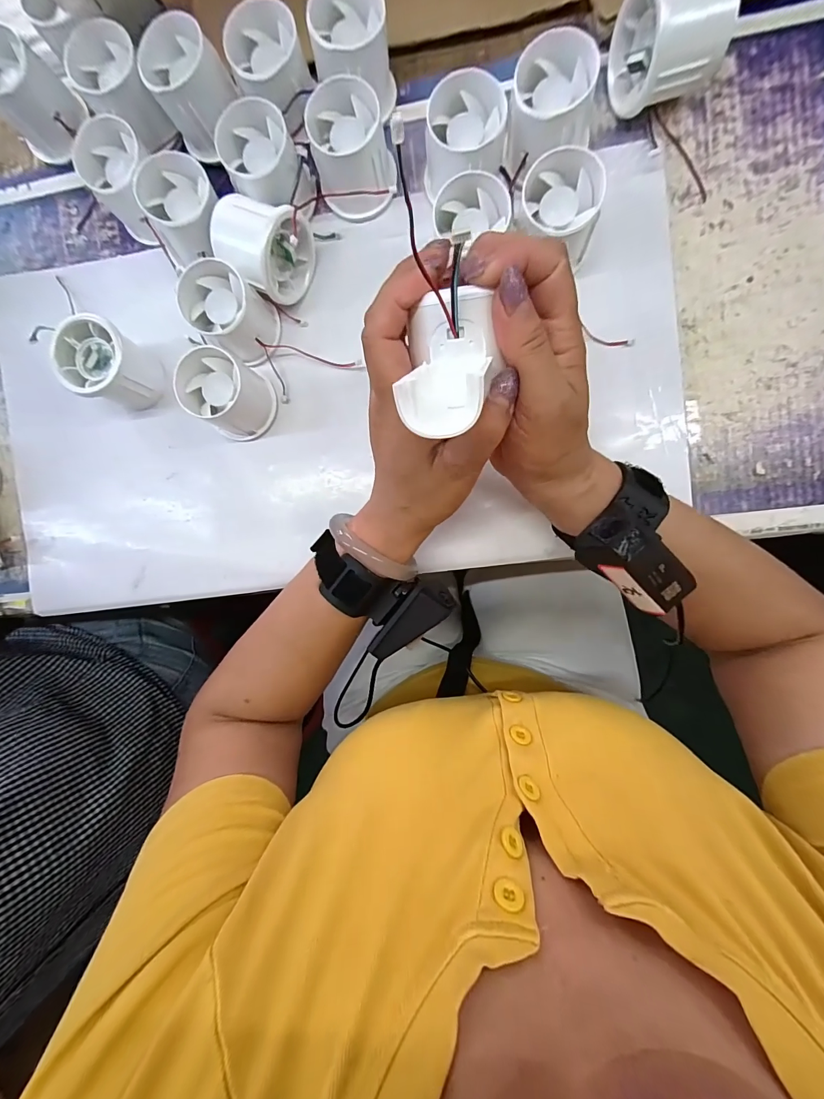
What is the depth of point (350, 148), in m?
0.259
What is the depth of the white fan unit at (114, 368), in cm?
30.8
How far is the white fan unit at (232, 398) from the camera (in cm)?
30.1
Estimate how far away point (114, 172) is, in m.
0.273
